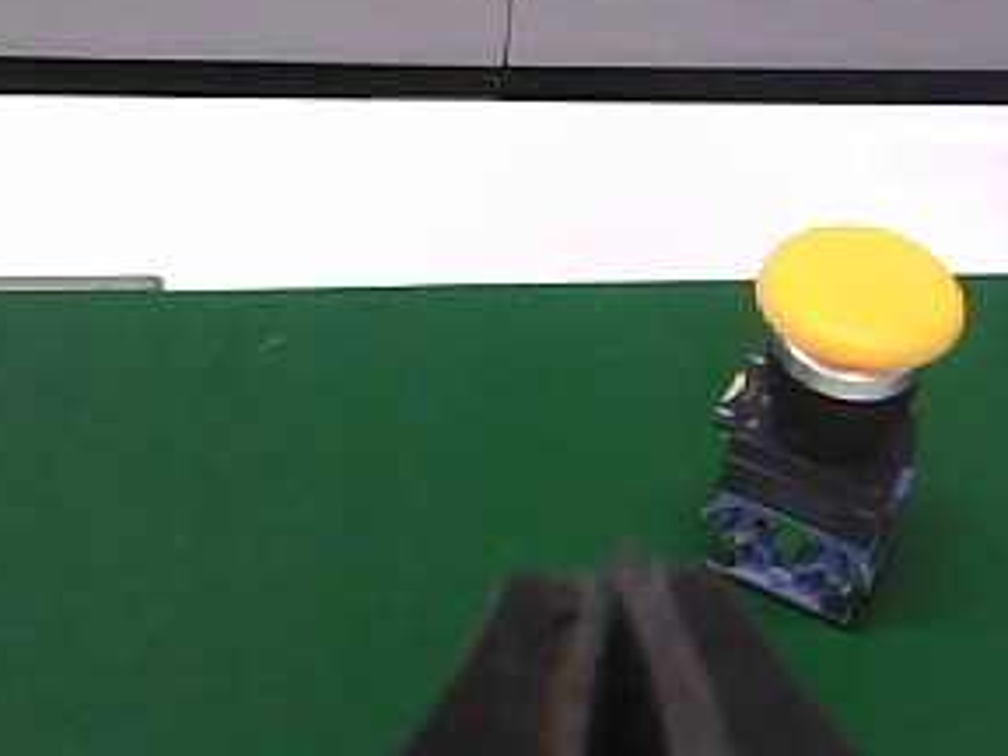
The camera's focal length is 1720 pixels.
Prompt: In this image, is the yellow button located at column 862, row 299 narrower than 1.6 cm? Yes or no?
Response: no

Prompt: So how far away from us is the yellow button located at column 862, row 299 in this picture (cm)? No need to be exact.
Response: It's 33 cm away.

